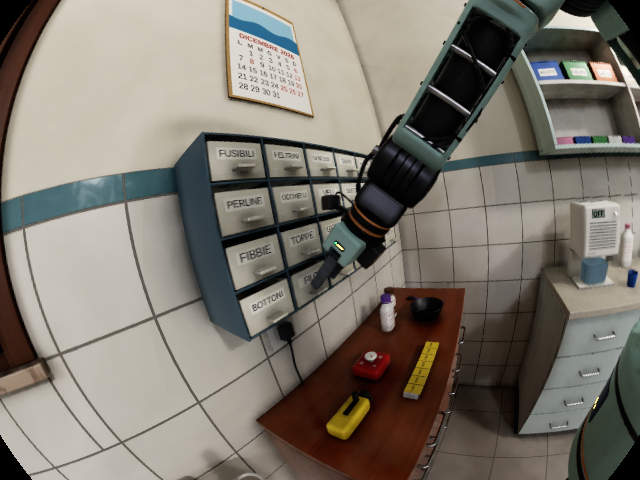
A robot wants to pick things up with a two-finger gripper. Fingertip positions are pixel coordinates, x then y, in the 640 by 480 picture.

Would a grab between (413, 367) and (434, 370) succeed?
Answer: Yes

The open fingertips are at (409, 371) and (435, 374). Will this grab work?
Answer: Yes

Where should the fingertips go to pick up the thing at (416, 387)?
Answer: [[408, 371], [437, 372]]

